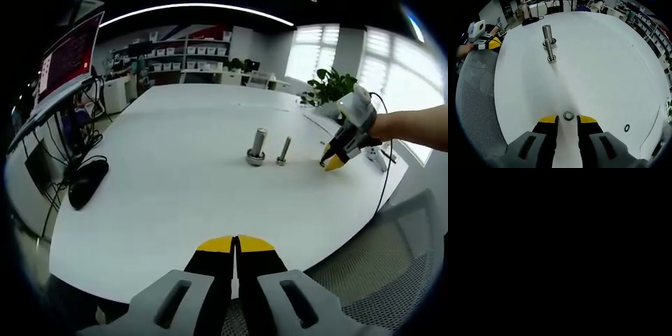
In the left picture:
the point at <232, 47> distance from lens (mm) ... 4170
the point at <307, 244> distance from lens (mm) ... 166
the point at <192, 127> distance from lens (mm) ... 372
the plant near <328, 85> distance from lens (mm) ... 715
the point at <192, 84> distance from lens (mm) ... 886
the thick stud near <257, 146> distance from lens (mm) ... 261
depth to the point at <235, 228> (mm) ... 178
